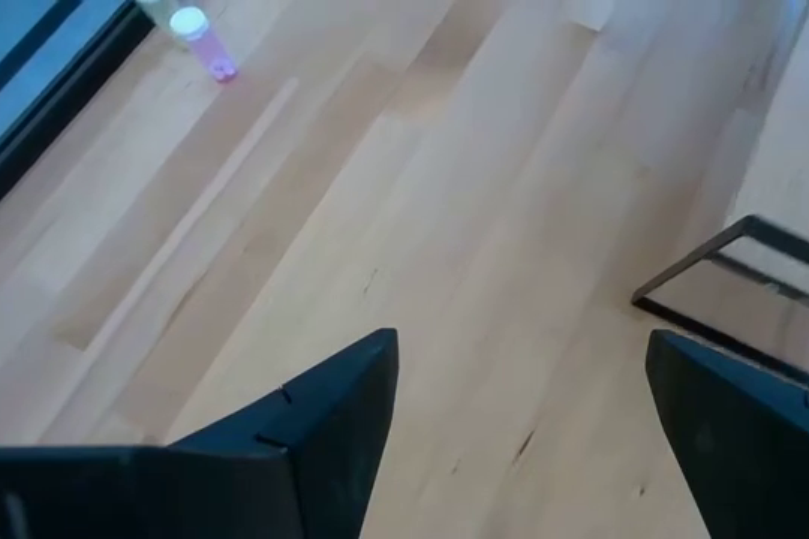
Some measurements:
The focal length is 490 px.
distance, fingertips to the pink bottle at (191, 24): 43.0 cm
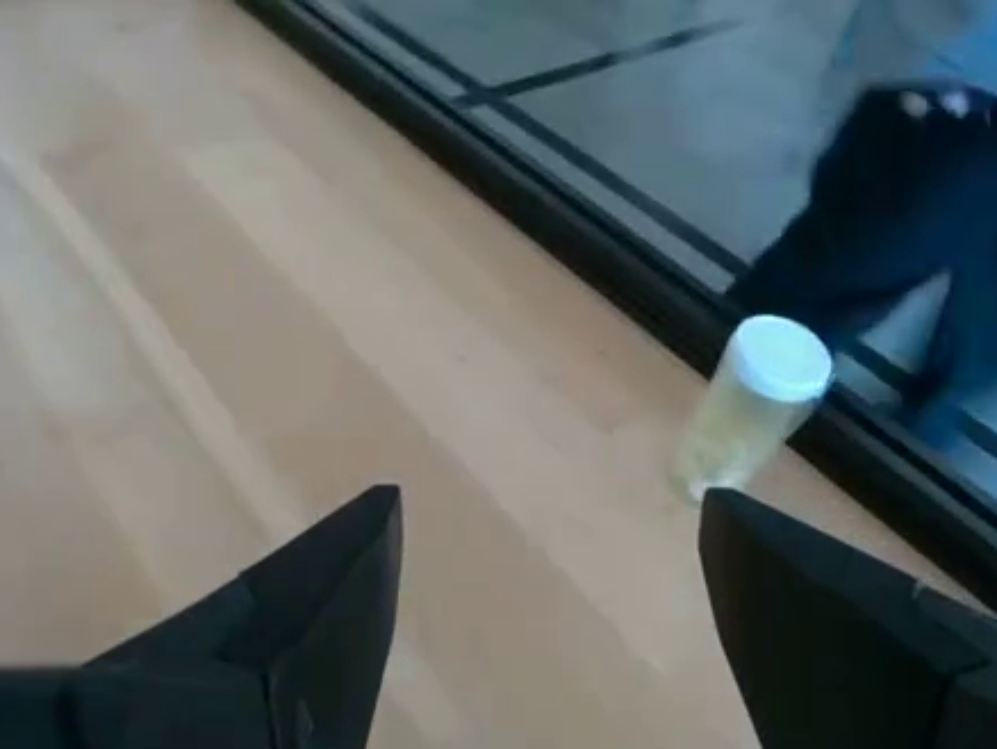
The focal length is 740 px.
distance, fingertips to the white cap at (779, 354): 11.8 cm
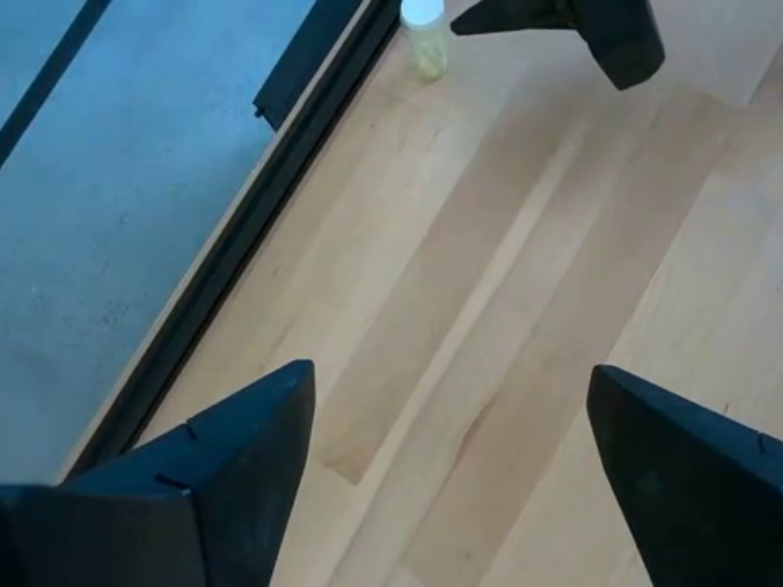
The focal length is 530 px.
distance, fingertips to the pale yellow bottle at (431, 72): 32.4 cm
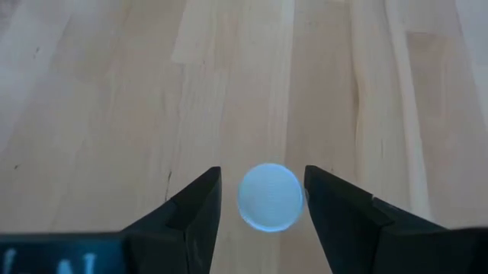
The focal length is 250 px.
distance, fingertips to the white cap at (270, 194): 1.2 cm
